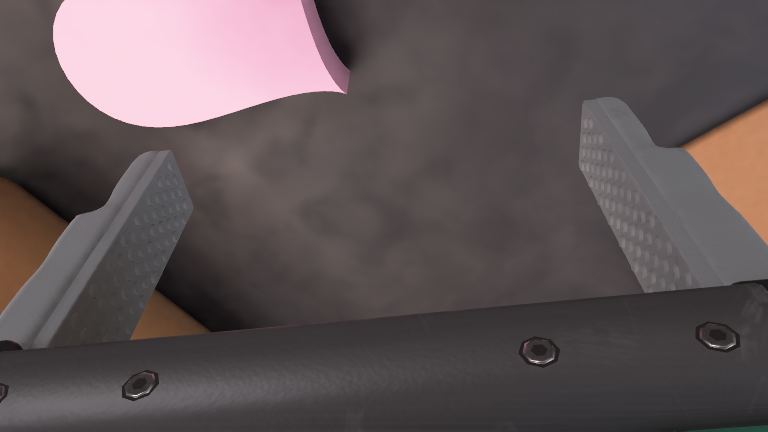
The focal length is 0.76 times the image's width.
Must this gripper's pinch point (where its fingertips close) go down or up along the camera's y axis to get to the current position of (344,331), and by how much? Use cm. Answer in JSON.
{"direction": "down", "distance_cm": 3.2}

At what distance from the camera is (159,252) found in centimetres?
14.9

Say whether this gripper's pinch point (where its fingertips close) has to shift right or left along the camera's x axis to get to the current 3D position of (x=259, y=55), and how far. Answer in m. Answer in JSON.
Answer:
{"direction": "left", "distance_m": 0.040}

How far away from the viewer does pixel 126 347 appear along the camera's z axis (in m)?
0.082

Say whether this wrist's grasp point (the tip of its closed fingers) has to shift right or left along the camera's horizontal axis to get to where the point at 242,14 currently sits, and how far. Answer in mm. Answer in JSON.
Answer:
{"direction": "left", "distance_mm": 44}

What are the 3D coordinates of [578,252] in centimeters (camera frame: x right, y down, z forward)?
(9.1, 1.7, 27.5)

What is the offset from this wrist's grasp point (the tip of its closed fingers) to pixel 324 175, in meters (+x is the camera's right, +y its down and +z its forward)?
(-0.023, -0.001, 0.088)

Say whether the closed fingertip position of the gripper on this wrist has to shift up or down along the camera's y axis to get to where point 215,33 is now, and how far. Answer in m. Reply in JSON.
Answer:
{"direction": "up", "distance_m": 0.044}

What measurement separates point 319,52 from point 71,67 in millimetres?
86

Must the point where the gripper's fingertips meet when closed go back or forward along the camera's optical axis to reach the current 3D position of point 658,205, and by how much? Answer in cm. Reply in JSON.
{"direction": "back", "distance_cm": 5.1}

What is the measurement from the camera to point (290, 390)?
0.072 metres

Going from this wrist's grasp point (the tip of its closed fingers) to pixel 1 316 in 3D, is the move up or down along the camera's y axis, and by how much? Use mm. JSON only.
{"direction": "down", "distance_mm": 35}

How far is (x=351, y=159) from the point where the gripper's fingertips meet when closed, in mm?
85

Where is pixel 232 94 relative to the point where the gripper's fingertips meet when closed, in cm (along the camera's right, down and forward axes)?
(-5.1, -2.6, 4.4)

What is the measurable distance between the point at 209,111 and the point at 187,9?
0.036 meters

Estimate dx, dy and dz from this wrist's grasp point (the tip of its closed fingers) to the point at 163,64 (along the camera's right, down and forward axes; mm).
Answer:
(-73, -35, 38)

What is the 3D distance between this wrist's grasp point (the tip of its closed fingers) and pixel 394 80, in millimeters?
73

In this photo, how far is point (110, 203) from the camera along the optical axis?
142 millimetres

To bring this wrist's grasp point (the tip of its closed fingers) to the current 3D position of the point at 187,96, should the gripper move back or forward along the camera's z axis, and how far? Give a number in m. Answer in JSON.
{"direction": "forward", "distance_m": 0.044}

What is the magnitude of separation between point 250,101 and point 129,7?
0.157 ft
